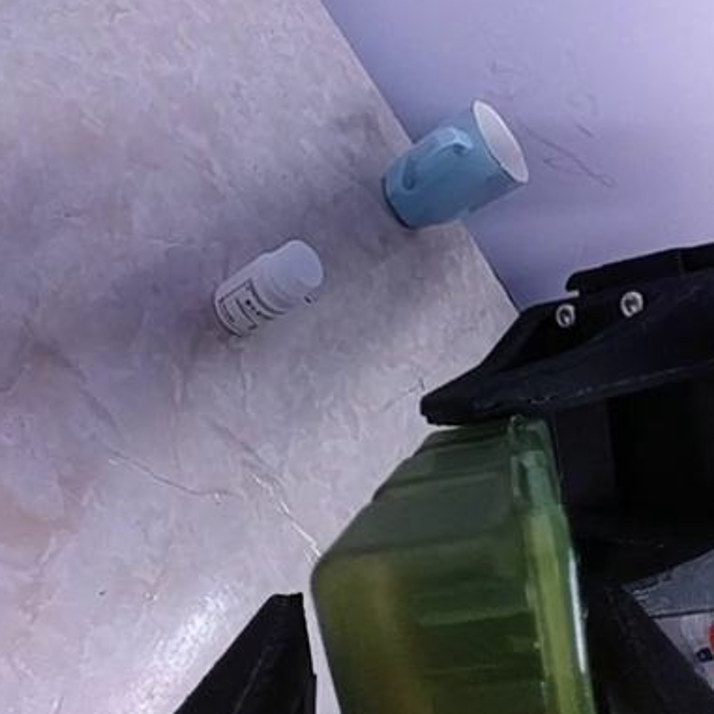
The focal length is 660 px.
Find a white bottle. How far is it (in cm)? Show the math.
Position in the image: (282, 282)
Edge pixels: (255, 261), (282, 314)
Apparent span = sqrt((282 - 255)^2 + (314 - 261)^2) = 59 px
Physical span ≈ 3.2 cm
Depth = focal length * physical span / apparent span = 660 * 3.2 / 59 = 35.8 cm
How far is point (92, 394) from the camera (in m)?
0.27
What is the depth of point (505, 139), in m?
0.57
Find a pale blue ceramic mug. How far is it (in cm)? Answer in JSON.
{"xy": [465, 162], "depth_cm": 52.9}
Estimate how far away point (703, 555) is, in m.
0.13
